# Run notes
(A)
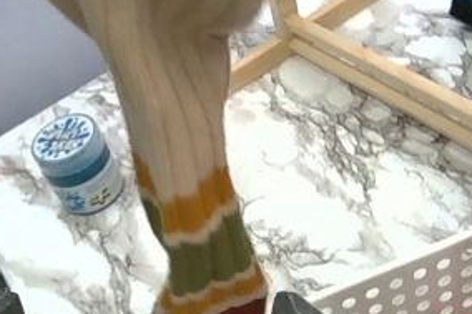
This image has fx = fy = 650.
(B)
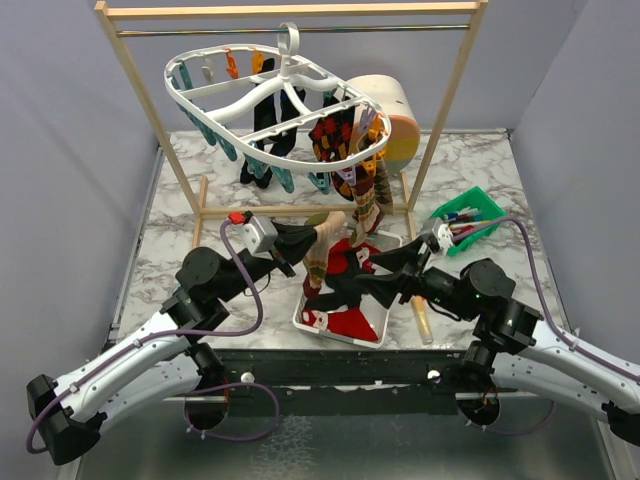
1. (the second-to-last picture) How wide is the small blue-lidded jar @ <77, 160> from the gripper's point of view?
~6 centimeters
